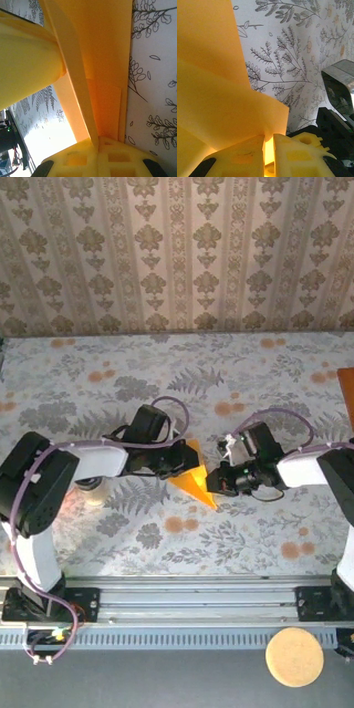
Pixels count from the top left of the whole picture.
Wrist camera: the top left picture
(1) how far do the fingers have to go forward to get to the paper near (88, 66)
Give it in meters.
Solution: 0.017
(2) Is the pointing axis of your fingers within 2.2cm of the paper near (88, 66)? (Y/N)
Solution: N.
